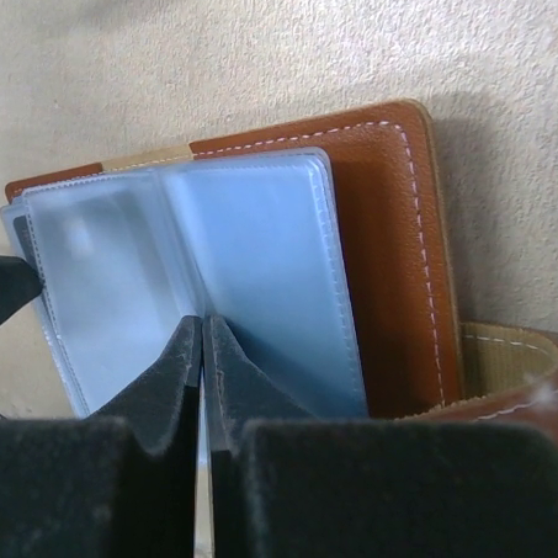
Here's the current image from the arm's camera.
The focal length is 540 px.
Q1. how much distance between gripper fingers and the brown card holder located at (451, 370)
Answer in inches.
A1. Right now, the brown card holder is 2.7 inches from the gripper tips.

